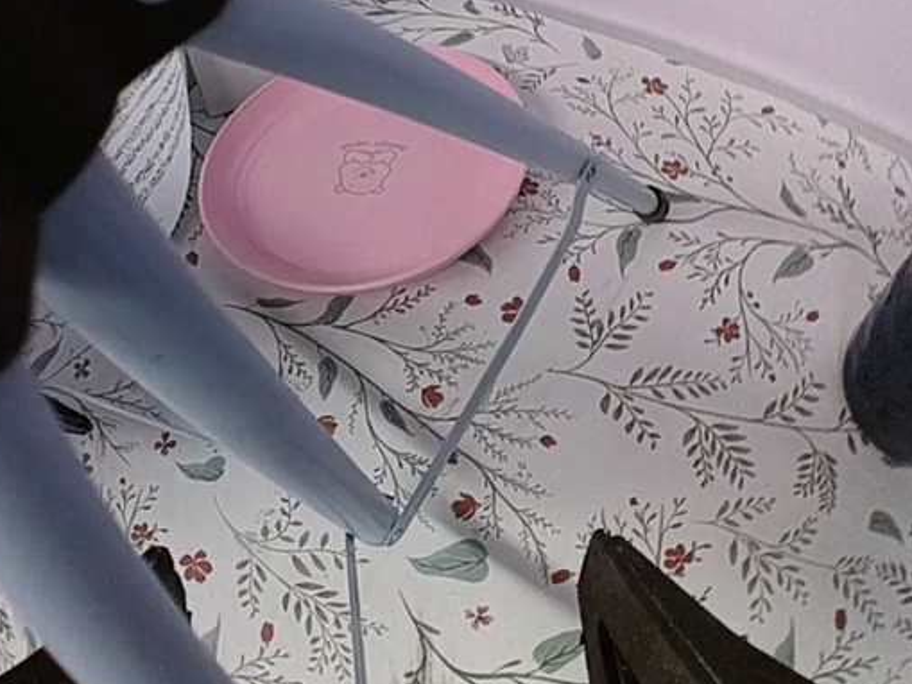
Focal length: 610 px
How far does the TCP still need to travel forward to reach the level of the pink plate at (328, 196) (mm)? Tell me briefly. 284 millimeters in the pointing direction.
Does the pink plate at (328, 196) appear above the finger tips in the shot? Yes.
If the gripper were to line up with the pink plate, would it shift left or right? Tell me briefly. From what I can see, left.
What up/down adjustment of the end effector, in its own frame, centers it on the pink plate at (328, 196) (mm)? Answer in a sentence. It's 30 millimeters down.
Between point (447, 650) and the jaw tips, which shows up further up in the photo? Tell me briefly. The jaw tips are further up in the photo.
